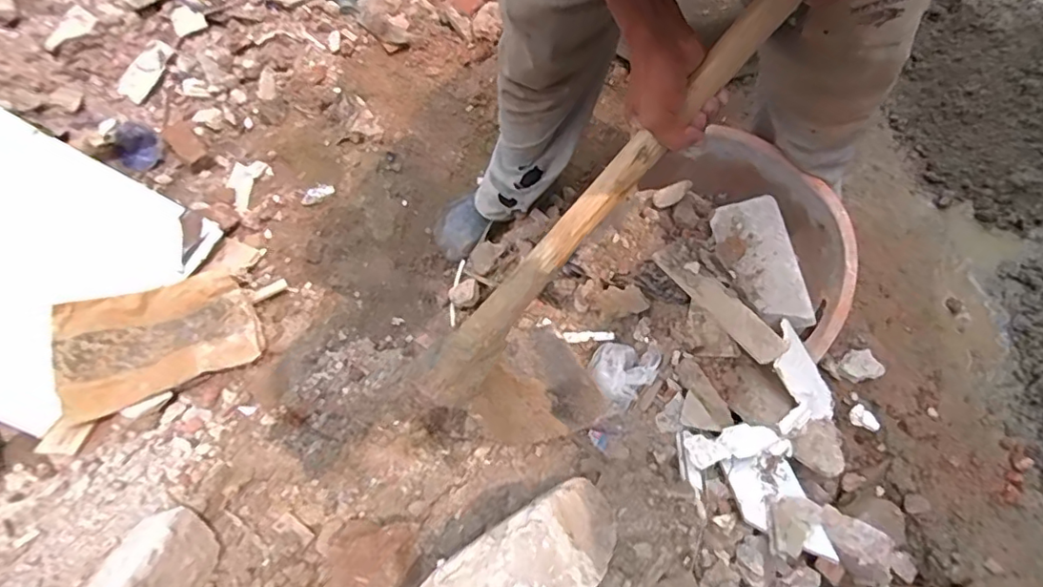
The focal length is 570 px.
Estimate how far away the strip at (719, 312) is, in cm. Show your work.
Edges: (662, 249), (779, 358)
Actual span ≈ 22.3 cm
Span in the image = √((779 - 662)² + (358 - 249)²) = 160 px
Depth = focal length · actual span / span in the image = 570 · 22.3 / 160 = 79.4 cm
